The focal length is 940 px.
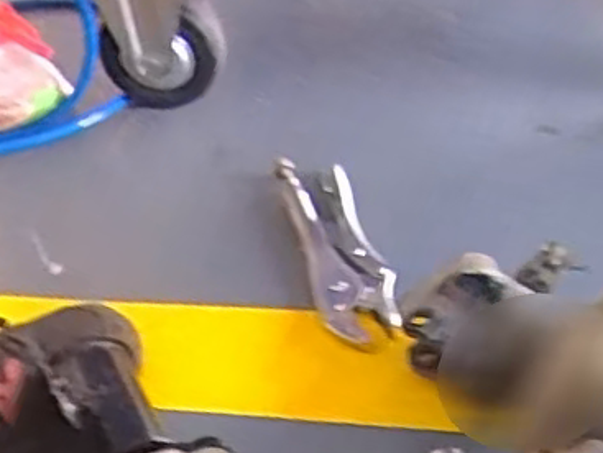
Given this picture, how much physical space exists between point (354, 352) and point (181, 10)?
38.8 cm

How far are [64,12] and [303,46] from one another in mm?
293

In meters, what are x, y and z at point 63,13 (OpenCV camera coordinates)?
(-0.279, -0.249, 1.124)

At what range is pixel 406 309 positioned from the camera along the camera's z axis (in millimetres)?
648

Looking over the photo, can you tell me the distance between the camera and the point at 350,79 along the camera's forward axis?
980mm

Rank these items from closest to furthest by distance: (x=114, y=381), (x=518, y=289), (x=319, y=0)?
1. (x=114, y=381)
2. (x=518, y=289)
3. (x=319, y=0)

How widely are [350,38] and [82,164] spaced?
320 mm

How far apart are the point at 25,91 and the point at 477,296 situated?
520 millimetres

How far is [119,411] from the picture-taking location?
0.572 m

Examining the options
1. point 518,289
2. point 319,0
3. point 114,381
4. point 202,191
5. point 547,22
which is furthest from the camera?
point 319,0

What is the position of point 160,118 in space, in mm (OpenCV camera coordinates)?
(-143, -109, 968)

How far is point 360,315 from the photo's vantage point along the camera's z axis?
714 mm

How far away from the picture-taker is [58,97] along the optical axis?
0.923 meters

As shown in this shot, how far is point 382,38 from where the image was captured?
1.011 metres

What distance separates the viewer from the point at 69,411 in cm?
55.1

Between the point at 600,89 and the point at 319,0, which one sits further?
the point at 319,0

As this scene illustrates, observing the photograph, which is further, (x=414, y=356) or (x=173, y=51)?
(x=173, y=51)

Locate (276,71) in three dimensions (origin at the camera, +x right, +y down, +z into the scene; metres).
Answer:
(-0.026, -0.167, 1.021)

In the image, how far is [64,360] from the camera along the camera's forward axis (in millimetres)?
592

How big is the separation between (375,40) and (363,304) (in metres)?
0.389

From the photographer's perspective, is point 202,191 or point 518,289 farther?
point 202,191

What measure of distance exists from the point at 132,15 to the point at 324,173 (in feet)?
0.791

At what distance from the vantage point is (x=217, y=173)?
0.905 meters
